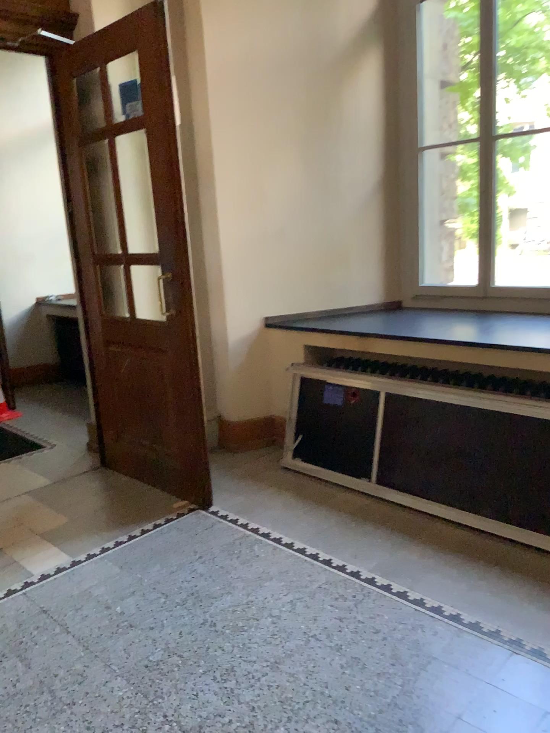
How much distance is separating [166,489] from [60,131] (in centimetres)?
238

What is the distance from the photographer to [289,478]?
375 centimetres

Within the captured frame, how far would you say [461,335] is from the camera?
3.56 m

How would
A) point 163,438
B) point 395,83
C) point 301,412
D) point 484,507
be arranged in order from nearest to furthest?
1. point 484,507
2. point 163,438
3. point 301,412
4. point 395,83

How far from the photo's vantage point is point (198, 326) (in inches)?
169

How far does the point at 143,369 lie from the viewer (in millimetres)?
3691

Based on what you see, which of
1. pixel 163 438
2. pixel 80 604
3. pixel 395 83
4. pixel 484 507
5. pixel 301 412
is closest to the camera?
pixel 80 604

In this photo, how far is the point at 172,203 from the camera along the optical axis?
3.18 metres

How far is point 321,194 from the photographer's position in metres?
4.25

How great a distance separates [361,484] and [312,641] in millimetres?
1355

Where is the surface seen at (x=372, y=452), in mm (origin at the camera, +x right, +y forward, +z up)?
(575, 3562, -548)

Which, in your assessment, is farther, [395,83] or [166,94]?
[395,83]

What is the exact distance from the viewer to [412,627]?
7.64ft

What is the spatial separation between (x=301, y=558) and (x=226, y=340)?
1.82 meters

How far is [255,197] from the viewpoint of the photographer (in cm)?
409

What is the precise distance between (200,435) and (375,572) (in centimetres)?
123

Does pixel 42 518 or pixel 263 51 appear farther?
pixel 263 51

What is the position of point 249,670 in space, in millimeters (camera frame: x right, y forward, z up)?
(-87, 2154, -1099)

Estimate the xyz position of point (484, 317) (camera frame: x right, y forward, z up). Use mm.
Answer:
(1409, 4094, 272)

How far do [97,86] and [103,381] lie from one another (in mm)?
1800

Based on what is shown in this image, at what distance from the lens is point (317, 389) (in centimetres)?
386

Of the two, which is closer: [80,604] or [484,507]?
[80,604]

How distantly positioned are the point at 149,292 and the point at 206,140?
3.48ft
